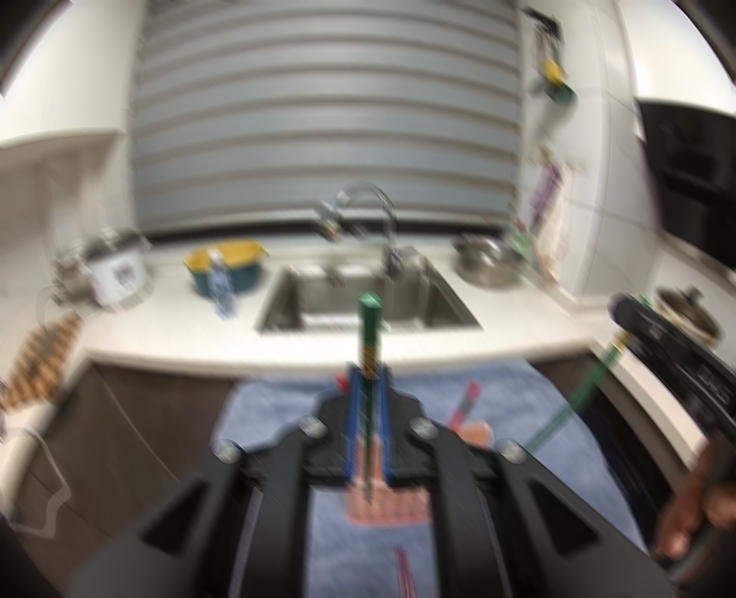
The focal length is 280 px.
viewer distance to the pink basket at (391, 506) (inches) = 11.2
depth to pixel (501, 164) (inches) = 39.6
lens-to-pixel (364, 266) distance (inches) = 42.1
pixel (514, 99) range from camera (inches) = 34.3
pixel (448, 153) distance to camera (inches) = 38.5
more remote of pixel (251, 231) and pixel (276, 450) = pixel (251, 231)
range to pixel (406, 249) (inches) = 40.5
